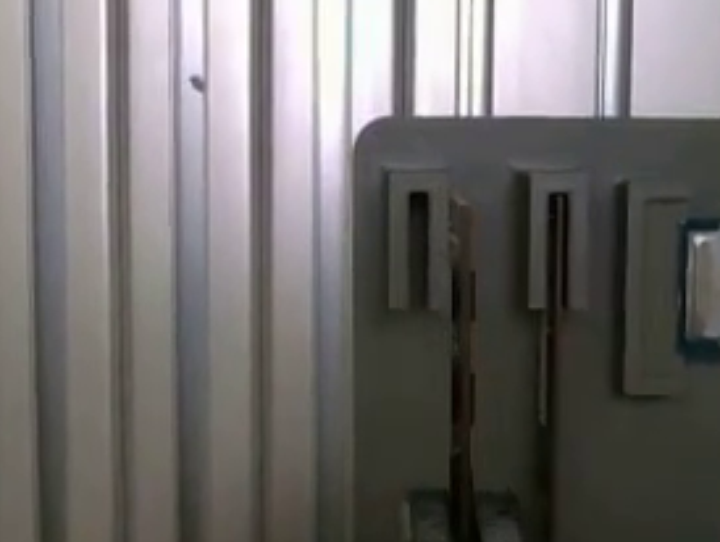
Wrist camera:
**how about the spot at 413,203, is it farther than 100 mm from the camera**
Yes.

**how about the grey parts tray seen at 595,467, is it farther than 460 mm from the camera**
No.

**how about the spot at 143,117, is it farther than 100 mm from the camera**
Yes.

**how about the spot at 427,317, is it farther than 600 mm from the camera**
No.

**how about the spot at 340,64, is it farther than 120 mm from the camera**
Yes.

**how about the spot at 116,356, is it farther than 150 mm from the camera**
Yes.

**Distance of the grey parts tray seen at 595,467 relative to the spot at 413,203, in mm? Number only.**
92

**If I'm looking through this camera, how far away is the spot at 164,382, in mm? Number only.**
296

